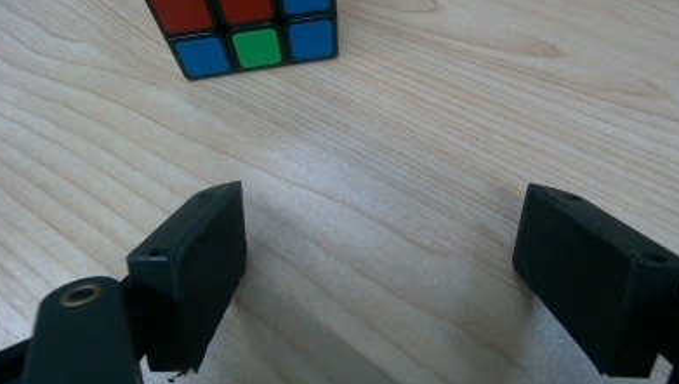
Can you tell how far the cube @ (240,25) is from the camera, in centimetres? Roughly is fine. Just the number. 12
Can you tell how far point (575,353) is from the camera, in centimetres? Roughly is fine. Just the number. 9
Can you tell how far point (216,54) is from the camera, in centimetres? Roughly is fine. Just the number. 13
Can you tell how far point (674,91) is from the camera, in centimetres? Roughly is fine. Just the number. 13
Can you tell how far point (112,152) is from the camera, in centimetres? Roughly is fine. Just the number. 12
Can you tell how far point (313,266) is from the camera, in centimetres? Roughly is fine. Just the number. 10
